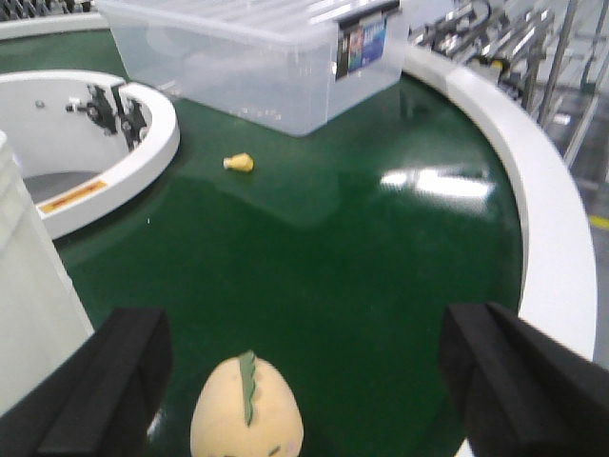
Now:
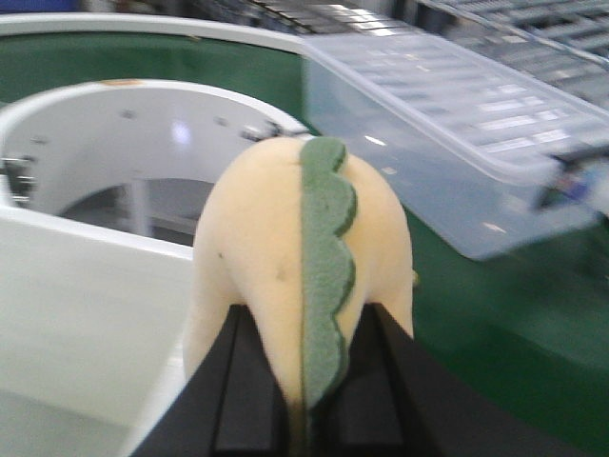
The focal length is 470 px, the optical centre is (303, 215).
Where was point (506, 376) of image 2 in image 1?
[348, 207]
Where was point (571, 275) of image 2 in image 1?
[390, 125]
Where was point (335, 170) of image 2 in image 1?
moved
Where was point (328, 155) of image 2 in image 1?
moved
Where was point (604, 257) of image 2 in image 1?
[415, 105]
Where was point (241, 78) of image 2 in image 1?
[54, 63]
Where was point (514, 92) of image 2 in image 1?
out of view
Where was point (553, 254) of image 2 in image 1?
[374, 116]
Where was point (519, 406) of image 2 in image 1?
[361, 223]
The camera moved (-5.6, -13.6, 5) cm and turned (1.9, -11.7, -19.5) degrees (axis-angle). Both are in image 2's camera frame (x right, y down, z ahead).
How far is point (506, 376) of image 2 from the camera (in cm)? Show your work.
Match in image 1: (348, 207)
Lens distortion: small
Corrected for the turn = (348, 207) rotated by (-1.9, 11.7, 19.5) degrees = (444, 255)
Disparity in y = 255 - 376 = -121 px
Pixels from centre = 255 - 215 = 40 px
Depth = (focal length * move down - pixels from centre * move ahead) / disparity = (470 * (-13.6) - 40 * 5) / (-121) = (-6392 - 200) / (-121) = -6592 / (-121) = 54.5 cm
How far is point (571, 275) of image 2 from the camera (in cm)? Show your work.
Match in image 1: (390, 125)
Lens distortion: small
Corrected for the turn = (390, 125) rotated by (-1.9, 11.7, 19.5) degrees = (517, 188)
Disparity in y = 188 - 275 = -87 px
Pixels from centre = 188 - 215 = -27 px
Depth = (focal length * move down - pixels from centre * move ahead) / disparity = (470 * (-13.6) - (-27) * 5) / (-87) = (-6392 - (-135)) / (-87) = -6257 / (-87) = 71.9 cm
